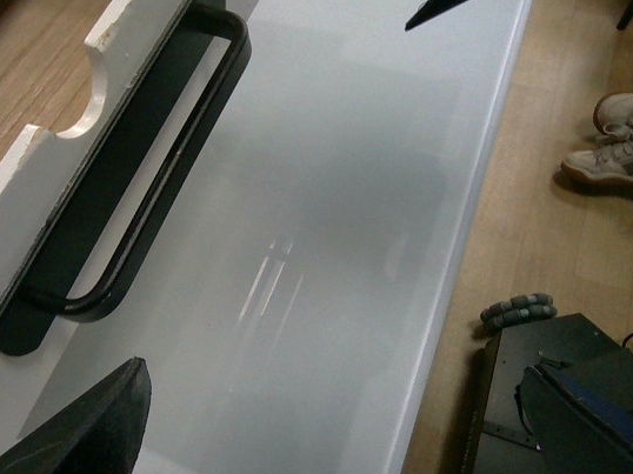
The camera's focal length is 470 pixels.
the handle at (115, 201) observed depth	211 mm
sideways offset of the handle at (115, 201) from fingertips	87 mm left
